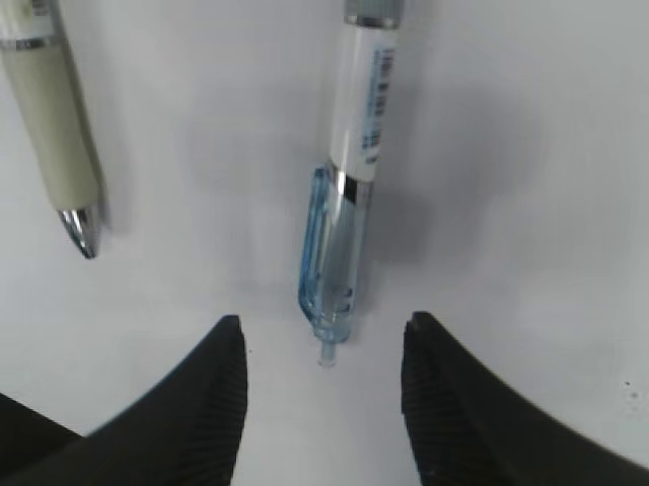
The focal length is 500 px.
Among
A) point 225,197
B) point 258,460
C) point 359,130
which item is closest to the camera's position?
point 359,130

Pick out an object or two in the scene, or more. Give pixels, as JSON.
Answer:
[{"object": "blue clear pen", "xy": [345, 203]}]

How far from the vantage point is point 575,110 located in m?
0.117

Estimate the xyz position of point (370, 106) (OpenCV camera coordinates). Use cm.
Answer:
(1.0, -2.6, 10.9)

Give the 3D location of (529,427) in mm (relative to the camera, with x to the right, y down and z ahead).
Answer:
(29, 29, 73)

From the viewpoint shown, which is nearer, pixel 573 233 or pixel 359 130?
pixel 359 130

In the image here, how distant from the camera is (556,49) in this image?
0.364ft

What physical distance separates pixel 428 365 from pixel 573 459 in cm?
3.4

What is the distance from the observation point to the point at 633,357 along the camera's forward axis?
150 mm

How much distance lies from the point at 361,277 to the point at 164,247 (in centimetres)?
5.6

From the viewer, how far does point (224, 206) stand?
0.437ft

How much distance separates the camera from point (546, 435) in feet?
0.231

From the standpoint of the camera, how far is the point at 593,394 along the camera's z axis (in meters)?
0.158

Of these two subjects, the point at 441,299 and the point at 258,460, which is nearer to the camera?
the point at 441,299

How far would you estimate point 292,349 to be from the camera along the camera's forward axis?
156mm

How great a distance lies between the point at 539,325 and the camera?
146mm

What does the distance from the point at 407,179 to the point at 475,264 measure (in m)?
0.032

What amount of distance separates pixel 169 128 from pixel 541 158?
0.301 ft
